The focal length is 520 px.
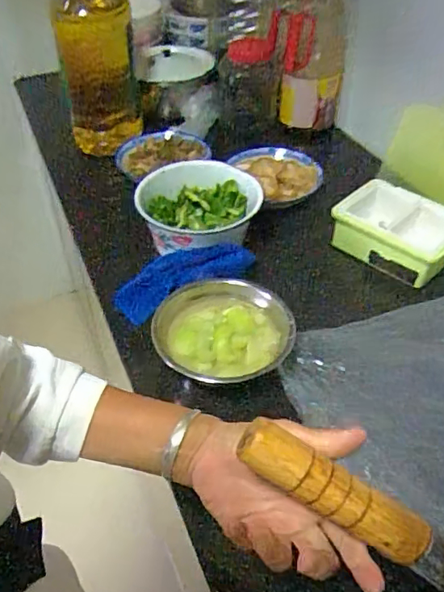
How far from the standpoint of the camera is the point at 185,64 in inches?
46.16

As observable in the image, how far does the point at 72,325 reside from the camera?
0.789 metres

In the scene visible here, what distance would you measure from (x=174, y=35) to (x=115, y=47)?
382 millimetres

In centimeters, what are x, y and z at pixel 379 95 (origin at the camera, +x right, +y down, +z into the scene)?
(30.9, -39.8, 109.7)

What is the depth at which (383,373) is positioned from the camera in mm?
659

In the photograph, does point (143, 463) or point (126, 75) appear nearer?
point (143, 463)

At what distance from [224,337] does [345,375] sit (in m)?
0.159

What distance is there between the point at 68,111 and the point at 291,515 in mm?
942

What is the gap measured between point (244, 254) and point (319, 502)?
480 mm

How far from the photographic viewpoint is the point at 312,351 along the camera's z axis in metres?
0.676

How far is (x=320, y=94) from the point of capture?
3.583 ft

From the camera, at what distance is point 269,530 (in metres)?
0.358

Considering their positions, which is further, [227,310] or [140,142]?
[140,142]

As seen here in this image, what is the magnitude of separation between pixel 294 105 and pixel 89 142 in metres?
0.442

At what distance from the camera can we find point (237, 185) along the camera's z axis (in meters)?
0.834

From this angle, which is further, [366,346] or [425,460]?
[366,346]

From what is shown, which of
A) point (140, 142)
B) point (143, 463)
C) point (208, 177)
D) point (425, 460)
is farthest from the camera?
point (140, 142)

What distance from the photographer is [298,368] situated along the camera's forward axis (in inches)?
25.99

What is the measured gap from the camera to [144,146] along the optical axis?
102.8 centimetres

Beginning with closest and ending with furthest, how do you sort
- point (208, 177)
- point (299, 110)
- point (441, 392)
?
point (441, 392) < point (208, 177) < point (299, 110)

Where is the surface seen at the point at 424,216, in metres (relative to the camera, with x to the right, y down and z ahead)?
(0.302, -0.118, 0.823)

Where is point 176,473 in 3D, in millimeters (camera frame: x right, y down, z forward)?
(-36, 139, 393)

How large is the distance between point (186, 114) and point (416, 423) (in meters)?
0.802
